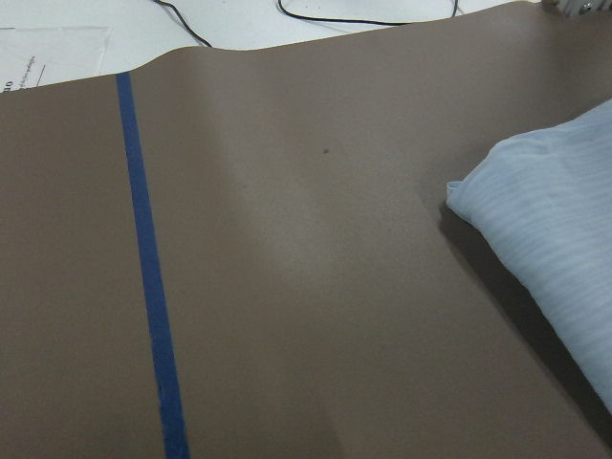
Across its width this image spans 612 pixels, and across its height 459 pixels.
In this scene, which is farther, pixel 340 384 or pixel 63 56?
pixel 63 56

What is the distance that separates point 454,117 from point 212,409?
0.25m

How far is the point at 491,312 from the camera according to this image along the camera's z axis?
237 millimetres

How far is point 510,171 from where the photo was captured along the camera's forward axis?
0.27m

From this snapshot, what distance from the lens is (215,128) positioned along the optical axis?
0.990ft

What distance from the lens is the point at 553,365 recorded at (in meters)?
0.22

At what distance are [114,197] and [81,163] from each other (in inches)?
1.47

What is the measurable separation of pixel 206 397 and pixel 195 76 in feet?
0.75

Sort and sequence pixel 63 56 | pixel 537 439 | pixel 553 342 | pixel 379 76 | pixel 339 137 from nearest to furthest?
pixel 537 439
pixel 553 342
pixel 339 137
pixel 379 76
pixel 63 56

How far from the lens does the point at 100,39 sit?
0.52 m

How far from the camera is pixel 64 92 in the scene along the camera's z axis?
0.32 metres

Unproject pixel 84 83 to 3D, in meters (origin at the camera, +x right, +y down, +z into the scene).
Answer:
(-0.161, -0.108, 0.323)

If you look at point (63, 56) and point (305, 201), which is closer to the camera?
point (305, 201)

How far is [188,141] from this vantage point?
0.29m

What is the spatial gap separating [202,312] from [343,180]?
119mm

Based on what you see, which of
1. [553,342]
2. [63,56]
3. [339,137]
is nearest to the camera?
[553,342]

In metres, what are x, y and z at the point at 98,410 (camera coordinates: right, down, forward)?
(-0.095, 0.082, 0.204)

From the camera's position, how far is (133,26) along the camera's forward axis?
1.760 ft

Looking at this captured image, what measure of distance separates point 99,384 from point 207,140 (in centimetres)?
16.2

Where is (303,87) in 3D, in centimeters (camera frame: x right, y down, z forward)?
(-0.2, -10.7, 32.8)

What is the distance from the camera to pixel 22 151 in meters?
0.29

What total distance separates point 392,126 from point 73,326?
23.1cm

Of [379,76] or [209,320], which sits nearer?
[209,320]
